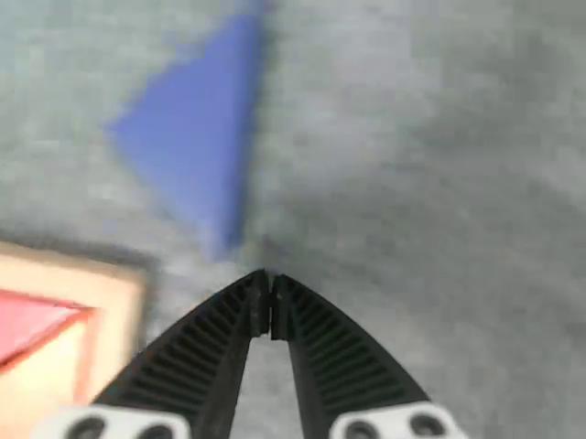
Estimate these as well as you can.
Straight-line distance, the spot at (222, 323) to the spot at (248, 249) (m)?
about 0.03 m
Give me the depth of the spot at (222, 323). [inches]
about 4 in
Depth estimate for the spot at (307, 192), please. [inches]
about 5 in
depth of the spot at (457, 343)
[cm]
about 13 cm
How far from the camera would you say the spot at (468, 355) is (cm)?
about 13 cm
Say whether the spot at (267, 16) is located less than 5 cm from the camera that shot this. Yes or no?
no
